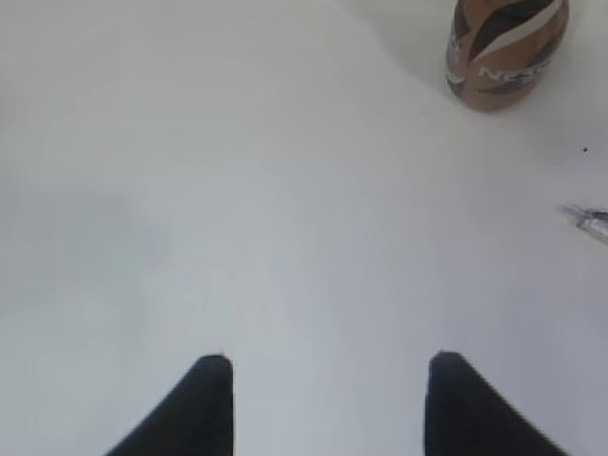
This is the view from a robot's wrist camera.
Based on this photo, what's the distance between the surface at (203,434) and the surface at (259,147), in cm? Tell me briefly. 34.4 cm or so.
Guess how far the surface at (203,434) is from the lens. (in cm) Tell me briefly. Its depth is about 9.3 cm.
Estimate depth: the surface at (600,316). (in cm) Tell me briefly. Roughly 38.3 cm from the viewpoint.
